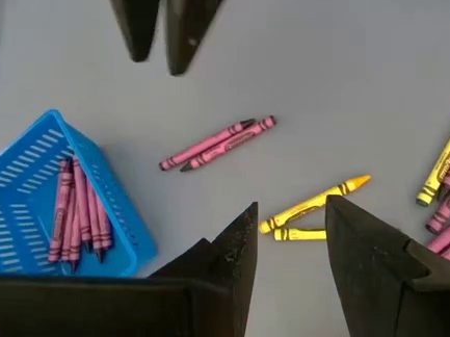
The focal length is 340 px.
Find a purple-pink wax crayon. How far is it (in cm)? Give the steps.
Pixel: (264, 124)
Edge pixels: (181, 170), (274, 119)
Size in pixels = √((274 − 181)² + (170 − 119)²) = 106 px
Actual size ≈ 9.0 cm
Depth = focal length × actual size / size in pixels = 340 × 9.0 / 106 = 28.9 cm
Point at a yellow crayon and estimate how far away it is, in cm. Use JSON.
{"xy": [432, 182], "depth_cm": 23.5}
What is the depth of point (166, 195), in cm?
29.3
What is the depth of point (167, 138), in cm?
30.5
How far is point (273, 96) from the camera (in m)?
0.287
